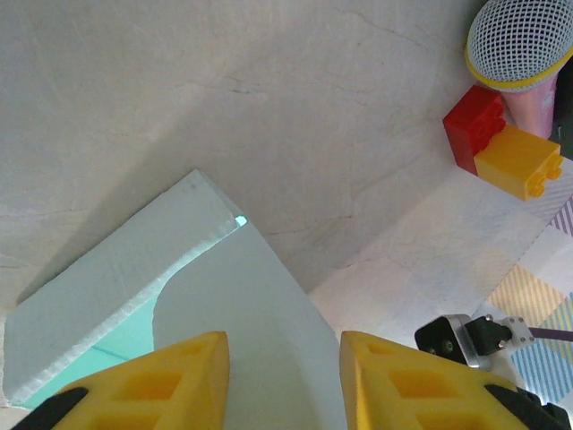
1. Should the TCP slide left or right to align with the red plastic brick at (x=474, y=125)?
right
2. State the lateral offset of the yellow plastic brick at (x=518, y=161) with respect to the gripper tips. A rough figure will do.
right: 0.16 meters
3. How far off is the yellow plastic brick at (x=518, y=161) from whoever took this picture? A rough figure will do.
around 0.23 meters
4. what depth is the red plastic brick at (x=474, y=125) at
A rough figure will do.
around 0.23 meters
